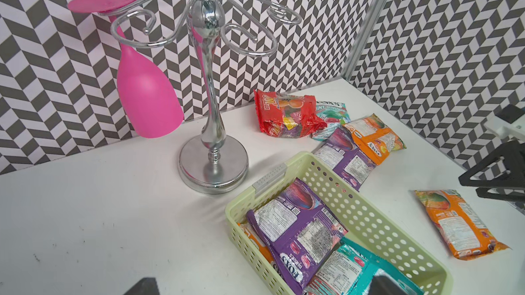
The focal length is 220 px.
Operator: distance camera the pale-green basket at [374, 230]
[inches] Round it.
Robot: About 15 inches
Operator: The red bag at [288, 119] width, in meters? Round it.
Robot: About 0.11 meters
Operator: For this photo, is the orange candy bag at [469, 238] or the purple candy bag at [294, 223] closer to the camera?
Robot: The purple candy bag
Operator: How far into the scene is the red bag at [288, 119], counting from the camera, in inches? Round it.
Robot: About 21 inches
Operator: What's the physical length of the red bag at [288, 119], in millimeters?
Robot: About 170 millimeters
